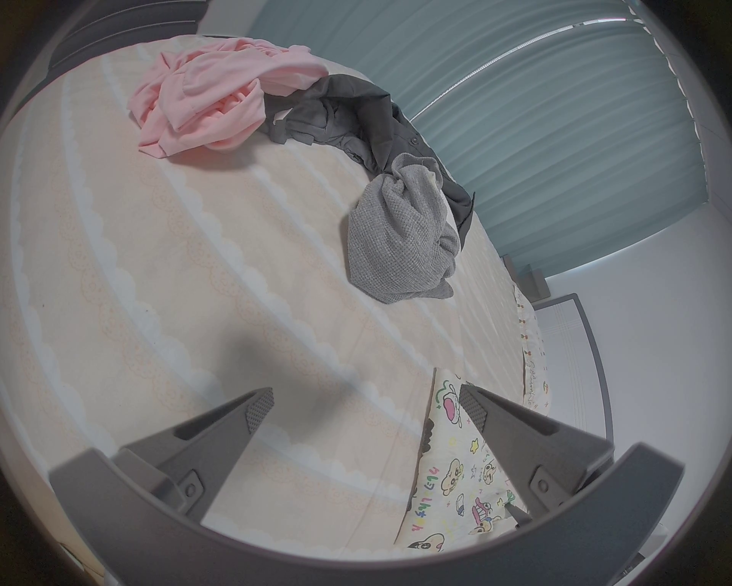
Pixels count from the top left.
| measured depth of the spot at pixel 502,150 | 926 millimetres |
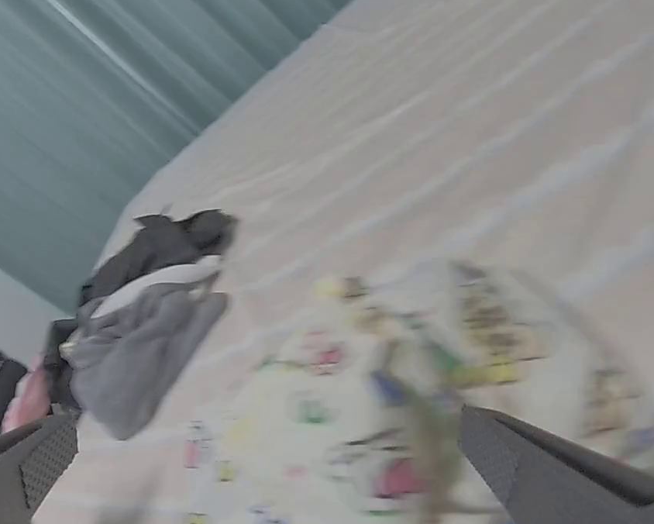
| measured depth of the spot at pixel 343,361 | 194 millimetres |
